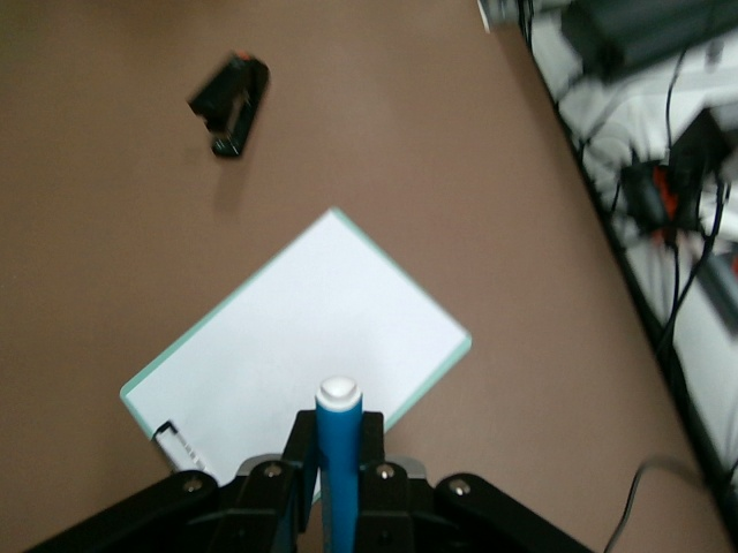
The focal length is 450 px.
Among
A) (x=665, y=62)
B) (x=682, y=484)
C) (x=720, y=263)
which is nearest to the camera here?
(x=682, y=484)

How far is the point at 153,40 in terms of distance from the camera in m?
0.631

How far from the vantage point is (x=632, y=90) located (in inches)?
22.32

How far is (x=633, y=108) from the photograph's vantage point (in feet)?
1.829

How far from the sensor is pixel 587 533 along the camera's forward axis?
1.329ft

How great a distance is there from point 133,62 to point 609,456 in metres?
0.762

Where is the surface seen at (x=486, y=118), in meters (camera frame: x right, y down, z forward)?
(0.144, -0.202, 0.560)

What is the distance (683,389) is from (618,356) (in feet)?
0.227

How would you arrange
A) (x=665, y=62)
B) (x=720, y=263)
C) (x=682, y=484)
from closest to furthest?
(x=682, y=484) < (x=720, y=263) < (x=665, y=62)

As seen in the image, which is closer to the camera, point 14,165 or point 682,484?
point 682,484

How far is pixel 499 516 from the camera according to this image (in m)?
0.099

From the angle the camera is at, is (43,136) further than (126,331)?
Yes

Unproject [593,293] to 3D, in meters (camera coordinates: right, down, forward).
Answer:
(0.239, 0.016, 0.479)

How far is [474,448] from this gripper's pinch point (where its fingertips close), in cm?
31.0

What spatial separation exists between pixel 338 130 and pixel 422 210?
0.154 meters

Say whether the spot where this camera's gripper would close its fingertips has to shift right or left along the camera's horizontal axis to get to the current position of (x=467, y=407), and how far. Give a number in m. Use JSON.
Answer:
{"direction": "right", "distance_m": 0.107}

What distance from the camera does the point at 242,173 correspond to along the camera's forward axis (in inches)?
21.66

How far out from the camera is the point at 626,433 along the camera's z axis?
432mm

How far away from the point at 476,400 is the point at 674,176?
12.57 inches

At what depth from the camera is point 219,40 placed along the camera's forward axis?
2.049 ft

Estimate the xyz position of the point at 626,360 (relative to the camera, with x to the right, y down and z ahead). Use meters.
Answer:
(0.262, 0.084, 0.455)

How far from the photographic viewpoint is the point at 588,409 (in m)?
0.441

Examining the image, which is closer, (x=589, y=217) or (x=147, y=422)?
(x=147, y=422)

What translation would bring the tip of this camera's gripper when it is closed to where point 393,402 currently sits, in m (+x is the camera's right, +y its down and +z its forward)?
(0.033, 0.065, 0.286)

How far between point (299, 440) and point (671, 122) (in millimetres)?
616

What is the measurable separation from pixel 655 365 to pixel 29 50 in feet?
2.973

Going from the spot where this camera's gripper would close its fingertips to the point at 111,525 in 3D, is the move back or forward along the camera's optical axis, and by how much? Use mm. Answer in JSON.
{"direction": "back", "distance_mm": 68}
